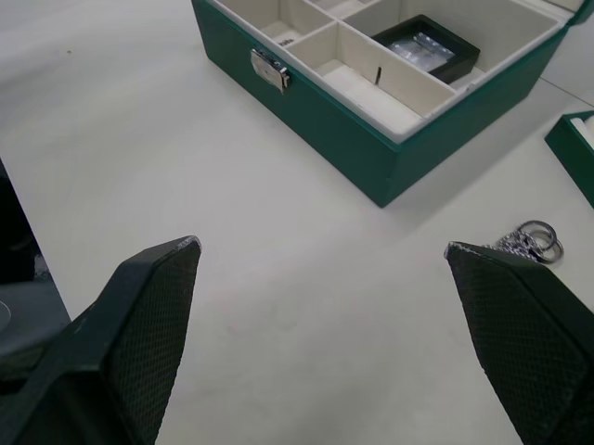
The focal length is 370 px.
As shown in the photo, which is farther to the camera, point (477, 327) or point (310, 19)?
point (310, 19)

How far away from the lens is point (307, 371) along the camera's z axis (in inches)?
7.29

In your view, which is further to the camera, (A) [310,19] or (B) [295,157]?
(A) [310,19]

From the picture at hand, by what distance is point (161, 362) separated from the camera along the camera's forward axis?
0.072 meters

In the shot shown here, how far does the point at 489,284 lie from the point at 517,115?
24.7 centimetres

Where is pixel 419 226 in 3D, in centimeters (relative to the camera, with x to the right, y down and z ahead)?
(7.7, 0.3, 22.9)

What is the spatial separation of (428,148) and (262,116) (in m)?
0.136

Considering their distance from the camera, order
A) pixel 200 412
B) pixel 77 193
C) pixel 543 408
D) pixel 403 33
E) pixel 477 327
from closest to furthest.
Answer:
pixel 543 408
pixel 477 327
pixel 200 412
pixel 77 193
pixel 403 33

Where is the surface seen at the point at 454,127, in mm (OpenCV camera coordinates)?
(98, -58, 223)

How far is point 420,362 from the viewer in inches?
7.20

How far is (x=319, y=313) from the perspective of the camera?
7.93 inches

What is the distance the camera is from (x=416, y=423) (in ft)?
0.545

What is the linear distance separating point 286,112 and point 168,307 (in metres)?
0.221

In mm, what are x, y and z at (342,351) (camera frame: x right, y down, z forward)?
(24, 69, 189)

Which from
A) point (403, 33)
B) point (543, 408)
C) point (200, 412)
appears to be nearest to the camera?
point (543, 408)

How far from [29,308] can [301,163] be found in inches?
12.88

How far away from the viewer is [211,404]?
178 mm

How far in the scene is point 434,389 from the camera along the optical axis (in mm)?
173

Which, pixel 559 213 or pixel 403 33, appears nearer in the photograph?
pixel 559 213

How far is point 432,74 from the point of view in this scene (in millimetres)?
271

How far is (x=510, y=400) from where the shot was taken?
0.247 feet

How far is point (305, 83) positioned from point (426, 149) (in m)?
0.086
